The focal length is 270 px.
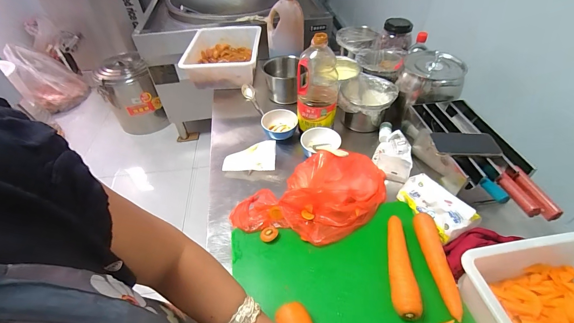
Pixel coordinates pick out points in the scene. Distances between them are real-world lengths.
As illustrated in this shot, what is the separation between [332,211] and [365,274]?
5.63 inches

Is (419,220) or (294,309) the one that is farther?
(419,220)

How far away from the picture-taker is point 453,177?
2.152ft

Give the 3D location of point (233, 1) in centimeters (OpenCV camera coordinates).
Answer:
(-40.7, -121.7, 209.1)

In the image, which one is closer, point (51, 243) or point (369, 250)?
point (51, 243)

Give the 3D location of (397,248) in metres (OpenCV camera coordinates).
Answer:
(0.212, 0.167, 0.523)

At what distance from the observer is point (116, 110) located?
6.352ft

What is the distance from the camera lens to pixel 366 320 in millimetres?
470

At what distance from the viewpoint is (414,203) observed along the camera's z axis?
61.0cm

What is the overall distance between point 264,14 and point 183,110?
0.76 m

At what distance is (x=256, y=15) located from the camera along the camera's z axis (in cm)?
149.1

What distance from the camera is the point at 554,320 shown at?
0.44 meters

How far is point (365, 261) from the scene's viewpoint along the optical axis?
0.54m

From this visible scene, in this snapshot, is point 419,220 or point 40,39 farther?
point 40,39

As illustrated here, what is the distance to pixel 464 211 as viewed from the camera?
0.54 m

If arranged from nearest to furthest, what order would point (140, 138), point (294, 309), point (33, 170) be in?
point (33, 170) < point (294, 309) < point (140, 138)

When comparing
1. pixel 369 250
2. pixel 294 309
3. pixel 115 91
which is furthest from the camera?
pixel 115 91

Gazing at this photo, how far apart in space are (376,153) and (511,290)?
0.39 m

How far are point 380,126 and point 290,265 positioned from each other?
1.607 feet

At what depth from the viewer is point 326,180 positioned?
0.65 meters

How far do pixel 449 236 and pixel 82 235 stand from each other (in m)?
0.59

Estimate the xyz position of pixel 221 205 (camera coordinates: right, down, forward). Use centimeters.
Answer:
(-16.1, 10.7, 67.2)

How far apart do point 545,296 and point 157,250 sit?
629 millimetres
